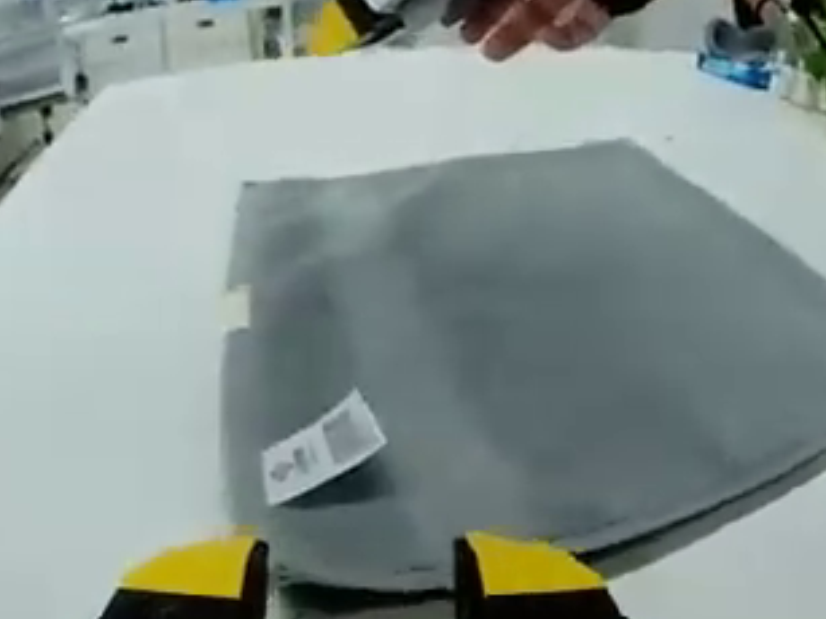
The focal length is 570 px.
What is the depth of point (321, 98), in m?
0.69
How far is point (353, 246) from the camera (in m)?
0.36
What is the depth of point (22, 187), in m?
0.50
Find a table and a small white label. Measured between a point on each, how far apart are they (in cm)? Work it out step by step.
Table: at (82, 300), depth ~ 31.6 cm
Small white label: at (321, 450), depth ~ 21.7 cm
Difference in the image plane ~ 16.9 cm
Depth difference = 31.6 - 21.7 = 9.9 cm
Straight-line distance = sqrt(difference in the image plane**2 + depth difference**2) = sqrt(16.9**2 + 9.9**2) = 19.6 cm
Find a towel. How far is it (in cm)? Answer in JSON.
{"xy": [579, 353], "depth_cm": 26.4}
